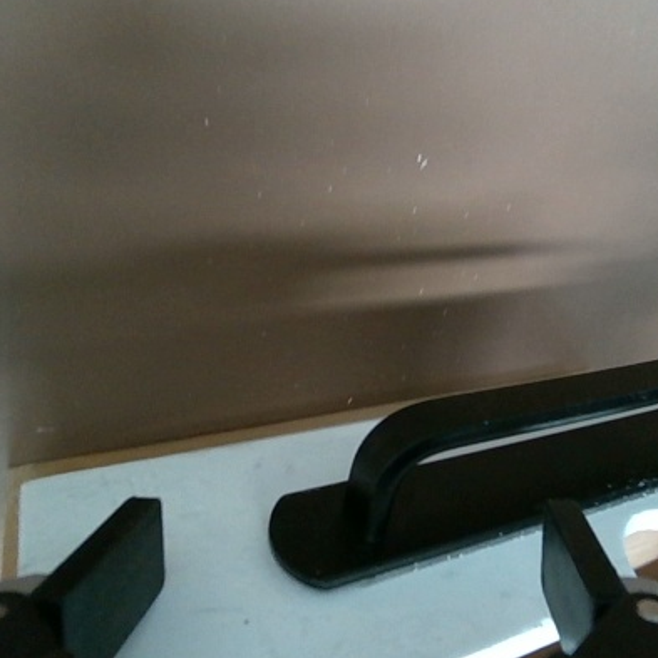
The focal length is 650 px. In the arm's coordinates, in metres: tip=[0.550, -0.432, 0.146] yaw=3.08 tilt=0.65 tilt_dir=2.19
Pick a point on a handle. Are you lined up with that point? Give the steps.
Handle: at (419, 431)
Going straight down, the gripper lands at: (213, 238)
Error right in the image ~ 0.033 m
Error up in the image ~ -0.013 m
Image right, in the arm's axes = (cos(yaw), sin(yaw)) = (cos(3.08), sin(3.08)) = (-0.998, 0.062)
Image up, in the arm's axes = (-sin(yaw), cos(yaw)) = (-0.062, -0.998)
Move = error right * image right + error up * image up = 0.033 * (-0.998, 0.062) + (-0.013) * (-0.062, -0.998) = (-0.032, 0.015) m
Goal = tip + move = (0.550, -0.432) + (-0.032, 0.015) = (0.518, -0.417) m
Distance to move = sqrt((-0.032)**2 + 0.015**2) = 0.035 m
Lined up (within 0.02 m)? 0.035 >= 0.02, so no
